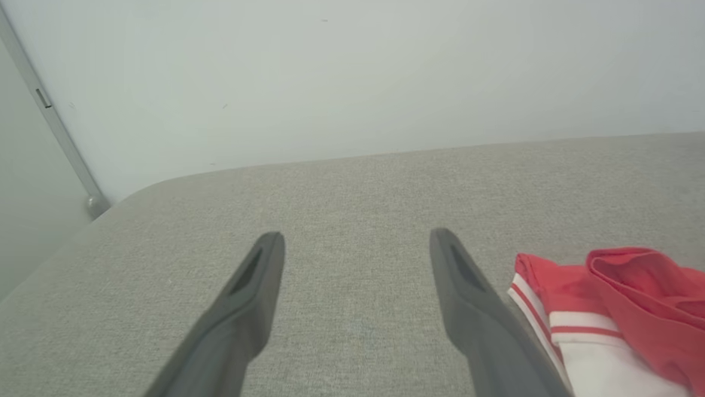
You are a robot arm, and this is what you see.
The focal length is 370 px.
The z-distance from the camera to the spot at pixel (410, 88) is sixty-four centimetres.
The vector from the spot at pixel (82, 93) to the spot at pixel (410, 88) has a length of sixty-three centimetres.
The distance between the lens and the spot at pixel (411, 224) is thirty-three centimetres.
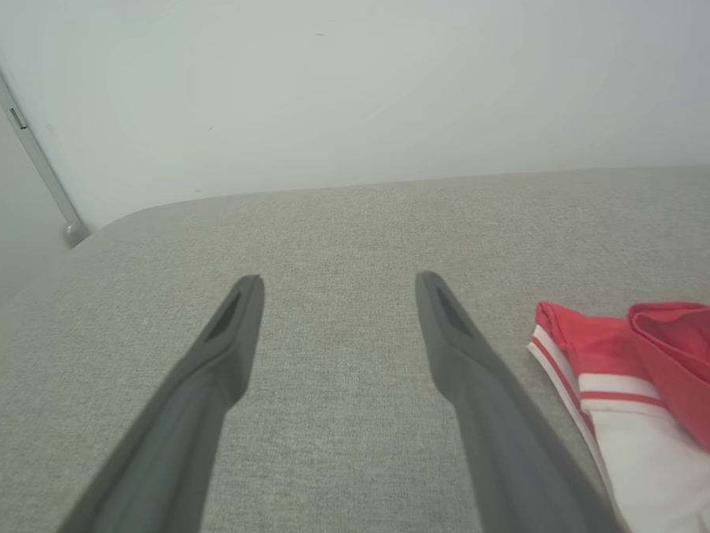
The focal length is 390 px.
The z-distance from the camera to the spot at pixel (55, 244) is seventy-five centimetres.
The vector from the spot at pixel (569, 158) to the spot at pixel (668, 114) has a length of fifteen centimetres.
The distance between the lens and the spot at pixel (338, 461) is nineteen centimetres.
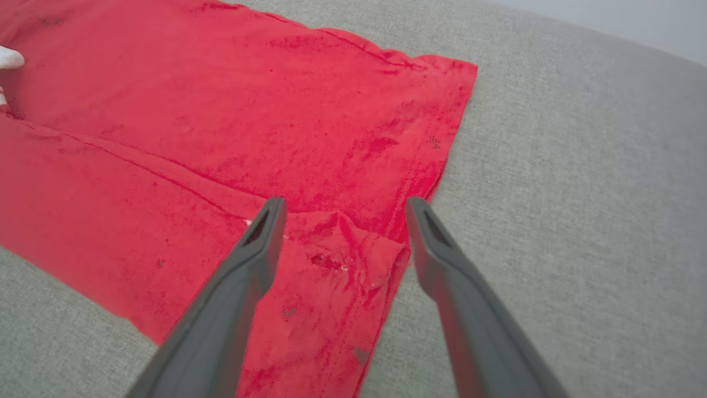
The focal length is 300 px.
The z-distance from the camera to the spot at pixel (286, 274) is sixteen centimetres.
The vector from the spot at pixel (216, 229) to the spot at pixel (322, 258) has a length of six centimetres.
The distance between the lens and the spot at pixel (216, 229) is seventeen centimetres.
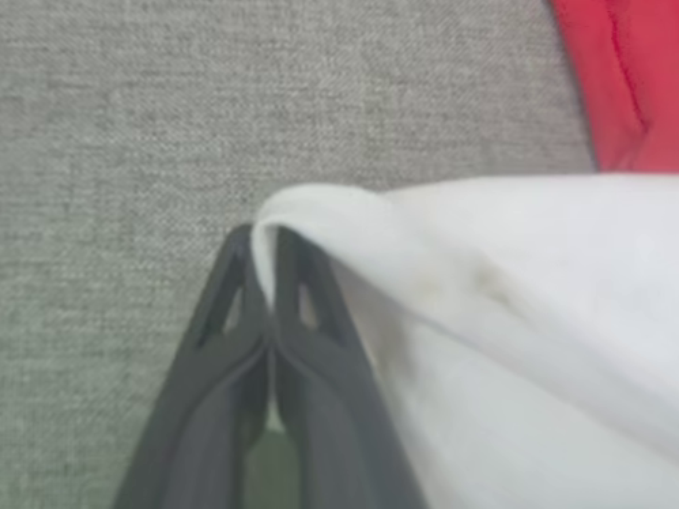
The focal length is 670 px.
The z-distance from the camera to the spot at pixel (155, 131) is twelve centimetres.
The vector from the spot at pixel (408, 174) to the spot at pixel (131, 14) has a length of six centimetres.
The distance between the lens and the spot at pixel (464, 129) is thirteen centimetres.
